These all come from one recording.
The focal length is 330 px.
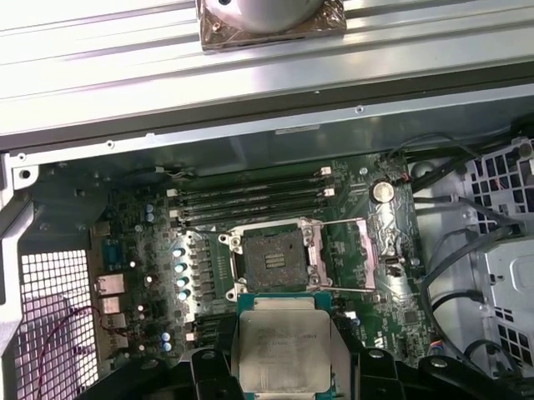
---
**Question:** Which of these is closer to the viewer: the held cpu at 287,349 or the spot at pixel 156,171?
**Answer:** Looks like the held cpu at 287,349.

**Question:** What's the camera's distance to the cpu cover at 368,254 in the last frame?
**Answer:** Roughly 32.0 cm.

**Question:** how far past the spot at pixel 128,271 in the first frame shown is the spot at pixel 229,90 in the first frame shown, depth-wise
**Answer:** The spot at pixel 229,90 in the first frame shown sits 4.7 cm further back.

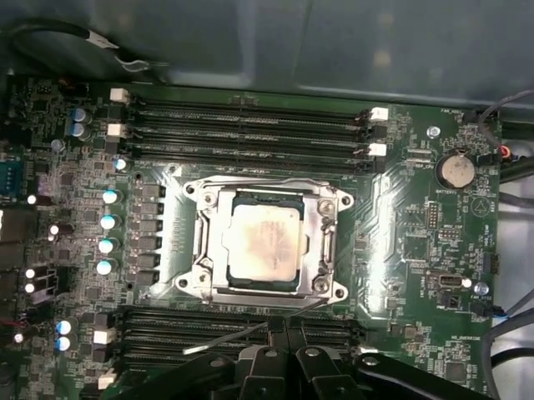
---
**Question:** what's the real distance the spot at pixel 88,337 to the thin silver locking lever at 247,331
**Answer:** Roughly 9.5 cm.

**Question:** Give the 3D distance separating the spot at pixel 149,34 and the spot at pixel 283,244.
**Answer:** About 12.7 cm apart.

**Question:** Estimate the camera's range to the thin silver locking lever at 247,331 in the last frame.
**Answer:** It's about 19.2 cm away.

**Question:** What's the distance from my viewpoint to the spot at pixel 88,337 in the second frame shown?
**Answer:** It's 19.5 cm away.

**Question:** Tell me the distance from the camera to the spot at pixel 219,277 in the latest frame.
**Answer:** 19.1 cm, roughly.

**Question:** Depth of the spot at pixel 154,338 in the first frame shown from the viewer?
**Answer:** About 31.4 cm.

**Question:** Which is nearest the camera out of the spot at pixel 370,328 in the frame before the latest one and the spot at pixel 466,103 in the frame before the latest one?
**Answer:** the spot at pixel 466,103 in the frame before the latest one

